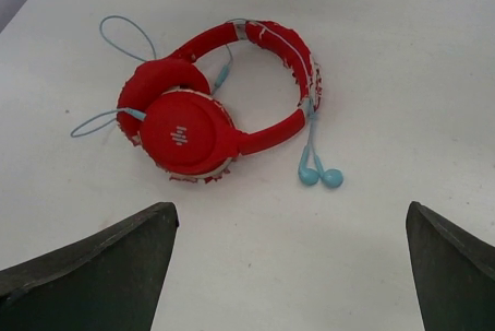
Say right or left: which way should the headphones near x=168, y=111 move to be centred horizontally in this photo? Right
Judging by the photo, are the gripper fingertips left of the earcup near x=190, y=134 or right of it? Right
